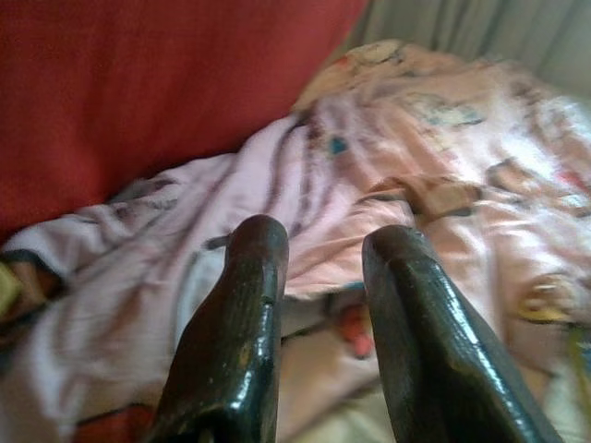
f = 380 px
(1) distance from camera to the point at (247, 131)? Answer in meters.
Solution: 0.557 meters
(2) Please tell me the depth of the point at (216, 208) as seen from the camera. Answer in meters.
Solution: 0.392 meters
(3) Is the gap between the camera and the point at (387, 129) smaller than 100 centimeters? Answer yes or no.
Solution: Yes
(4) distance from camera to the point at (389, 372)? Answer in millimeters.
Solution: 78 millimeters
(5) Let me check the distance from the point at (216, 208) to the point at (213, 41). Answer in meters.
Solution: 0.159 meters
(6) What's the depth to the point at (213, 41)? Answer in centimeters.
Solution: 33.2 centimeters
